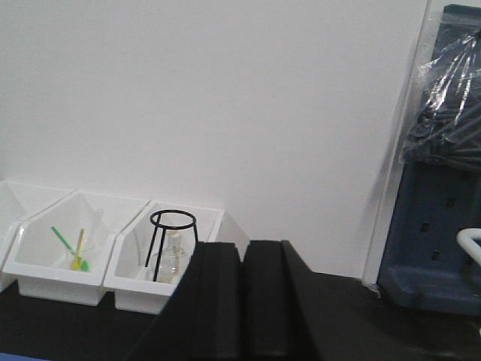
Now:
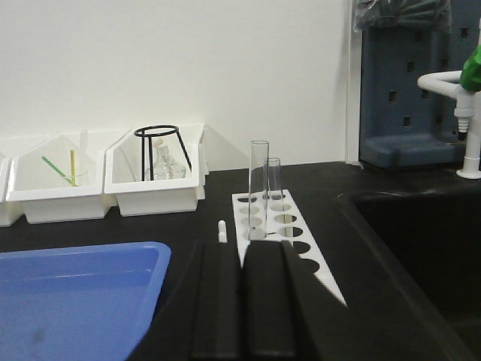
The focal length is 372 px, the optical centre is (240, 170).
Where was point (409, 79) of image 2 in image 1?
[447, 214]
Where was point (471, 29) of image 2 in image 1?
out of view
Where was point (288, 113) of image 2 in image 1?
[311, 218]
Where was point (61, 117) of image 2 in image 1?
[82, 174]
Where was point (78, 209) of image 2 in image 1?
[73, 292]
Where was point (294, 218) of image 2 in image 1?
out of view
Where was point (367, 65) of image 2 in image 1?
[404, 191]
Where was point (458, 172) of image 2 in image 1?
[480, 331]
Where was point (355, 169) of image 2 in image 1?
[372, 297]
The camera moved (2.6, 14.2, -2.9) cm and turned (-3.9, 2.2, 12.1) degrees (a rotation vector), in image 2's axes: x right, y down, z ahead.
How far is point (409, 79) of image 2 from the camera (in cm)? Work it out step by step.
Match in image 1: (447, 214)
Lens distortion: small
With the camera's turn undone = (447, 214) rotated by (3.9, -2.2, -12.1) degrees = (430, 146)
Parallax in y = 146 - 79 = 67 px
Pixels from centre = 146 - 170 = -24 px
Depth = (focal length * move down - pixels from centre * move ahead) / parallax = (372 * 14.2 - (-24) * (-2.9)) / 67 = (5282.4 - 69.6) / 67 = 5212.8 / 67 = 77.8 cm
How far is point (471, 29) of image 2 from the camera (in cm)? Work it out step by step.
Match in image 1: out of view, so can't triangulate
Depth ≈ 74.9 cm
